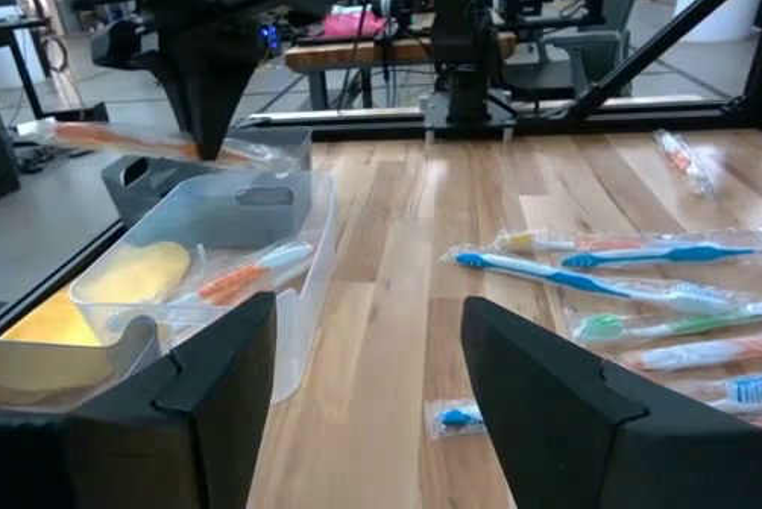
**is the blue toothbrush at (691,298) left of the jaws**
no

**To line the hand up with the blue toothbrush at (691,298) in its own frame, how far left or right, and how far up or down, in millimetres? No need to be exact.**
232 mm to the right; 92 mm down

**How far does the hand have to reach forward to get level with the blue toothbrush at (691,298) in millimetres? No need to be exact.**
197 mm

